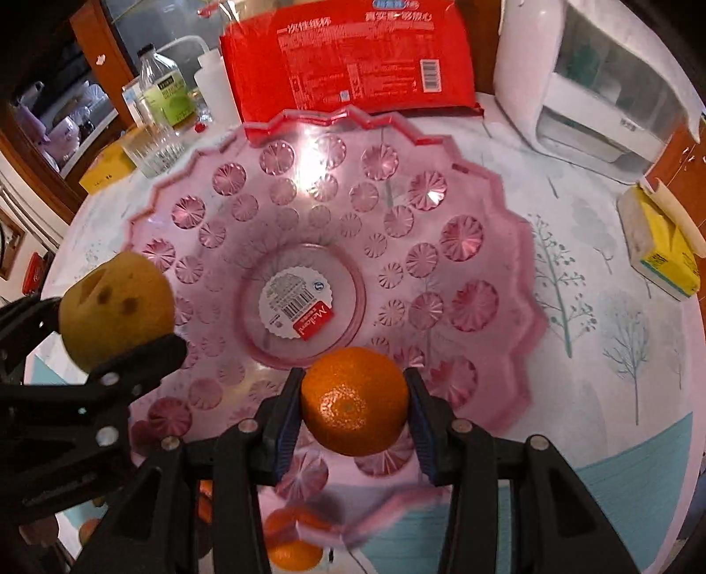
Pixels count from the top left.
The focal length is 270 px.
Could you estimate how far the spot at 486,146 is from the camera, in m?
approximately 0.24 m

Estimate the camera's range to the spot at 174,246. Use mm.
approximately 174 mm

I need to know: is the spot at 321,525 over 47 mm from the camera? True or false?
true

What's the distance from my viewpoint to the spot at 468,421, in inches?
approximately 3 in

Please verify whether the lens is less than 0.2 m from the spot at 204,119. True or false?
false

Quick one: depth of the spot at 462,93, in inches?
approximately 9 in

